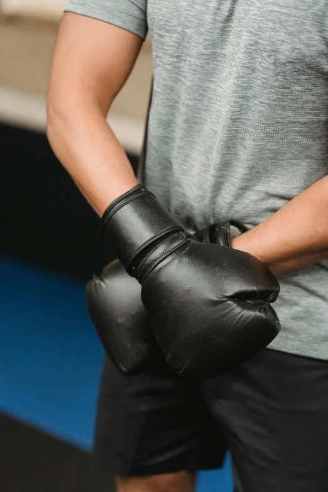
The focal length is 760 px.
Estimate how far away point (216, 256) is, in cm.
106.7
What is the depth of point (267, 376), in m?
1.165
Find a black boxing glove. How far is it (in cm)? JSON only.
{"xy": [193, 289], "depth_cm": 105.1}
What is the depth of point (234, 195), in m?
1.158
